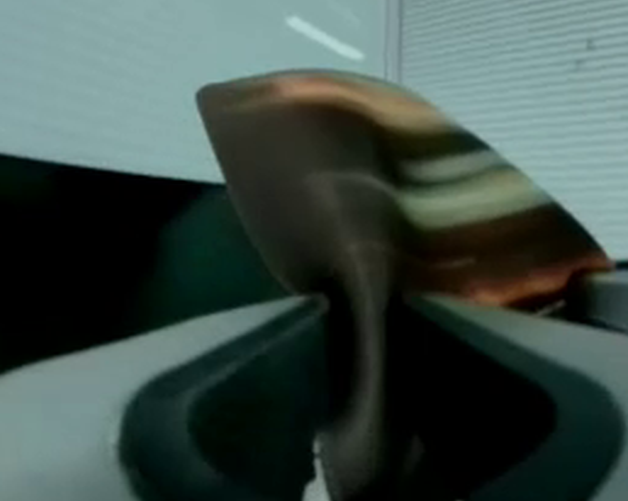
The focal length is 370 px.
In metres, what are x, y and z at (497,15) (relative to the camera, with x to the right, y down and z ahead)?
(0.475, -0.569, 0.727)

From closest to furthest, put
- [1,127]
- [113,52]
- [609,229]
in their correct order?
[1,127]
[113,52]
[609,229]

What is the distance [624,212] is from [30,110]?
3.475ft

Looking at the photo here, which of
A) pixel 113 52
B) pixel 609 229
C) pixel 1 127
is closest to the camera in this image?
pixel 1 127

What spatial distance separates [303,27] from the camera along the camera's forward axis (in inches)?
27.33

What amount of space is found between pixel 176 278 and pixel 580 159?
81.3cm

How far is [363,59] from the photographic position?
0.86 meters

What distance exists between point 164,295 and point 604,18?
1.01 meters

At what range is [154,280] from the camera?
0.37 metres

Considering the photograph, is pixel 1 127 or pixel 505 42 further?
pixel 505 42

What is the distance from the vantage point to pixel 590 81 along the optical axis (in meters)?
0.64

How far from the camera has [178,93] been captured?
0.53 meters

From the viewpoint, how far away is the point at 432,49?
2.785ft

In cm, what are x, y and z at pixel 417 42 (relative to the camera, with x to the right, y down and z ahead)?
(28.9, -56.1, 87.0)

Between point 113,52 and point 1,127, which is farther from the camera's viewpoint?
point 113,52

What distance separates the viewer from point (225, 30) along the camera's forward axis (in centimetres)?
55.9

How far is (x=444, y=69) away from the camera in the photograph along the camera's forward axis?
2.749ft

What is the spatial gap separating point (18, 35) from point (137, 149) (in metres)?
0.23

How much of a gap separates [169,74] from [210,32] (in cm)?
11.3

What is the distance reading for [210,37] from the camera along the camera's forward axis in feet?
1.77

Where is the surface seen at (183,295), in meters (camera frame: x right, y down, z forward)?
(-0.134, 0.051, 0.391)

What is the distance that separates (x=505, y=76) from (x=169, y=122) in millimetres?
764

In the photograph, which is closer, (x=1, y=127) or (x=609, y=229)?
(x=1, y=127)
